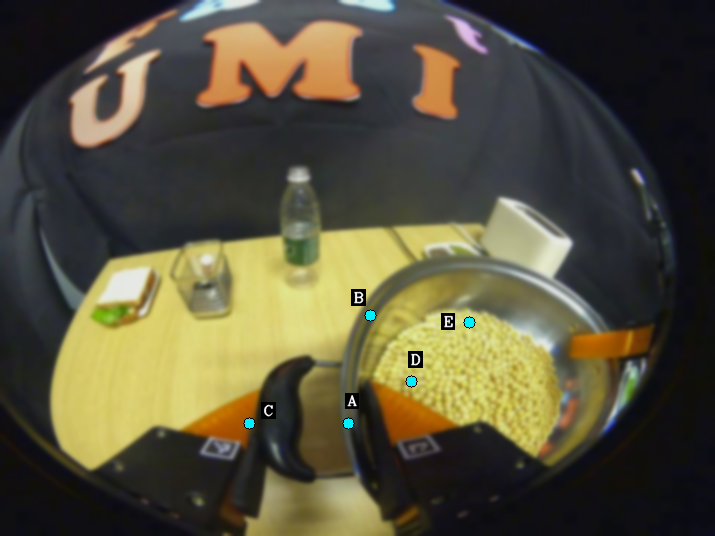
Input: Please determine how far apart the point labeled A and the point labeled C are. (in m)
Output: 0.046m
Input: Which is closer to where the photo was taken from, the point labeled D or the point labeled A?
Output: The point labeled A
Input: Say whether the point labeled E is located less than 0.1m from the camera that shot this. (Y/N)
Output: N
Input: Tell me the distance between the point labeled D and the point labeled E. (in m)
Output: 0.094m
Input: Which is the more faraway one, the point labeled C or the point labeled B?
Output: The point labeled B
